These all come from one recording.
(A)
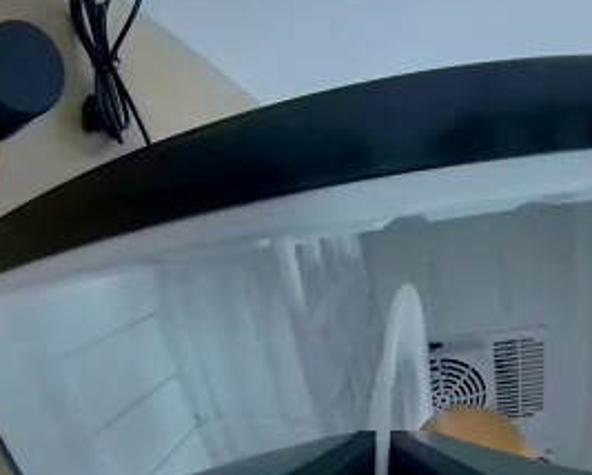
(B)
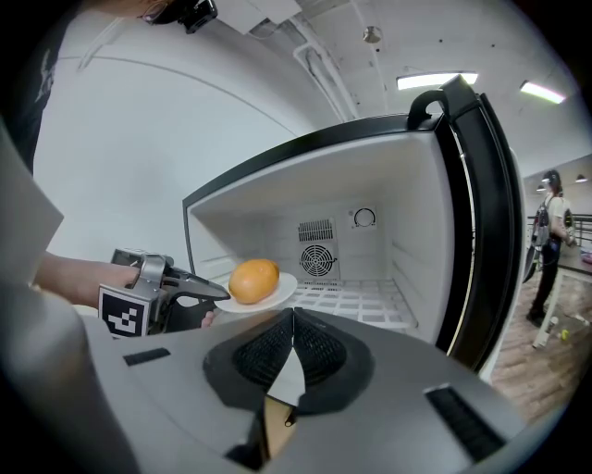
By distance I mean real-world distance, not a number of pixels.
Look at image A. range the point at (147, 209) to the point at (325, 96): 0.054 m.
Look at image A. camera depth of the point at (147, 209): 0.089 m.
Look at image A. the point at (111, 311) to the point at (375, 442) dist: 0.242 m.
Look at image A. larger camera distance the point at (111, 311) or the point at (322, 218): The point at (111, 311).
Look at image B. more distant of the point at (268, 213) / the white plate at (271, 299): The point at (268, 213).
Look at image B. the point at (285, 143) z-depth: 0.128 m.
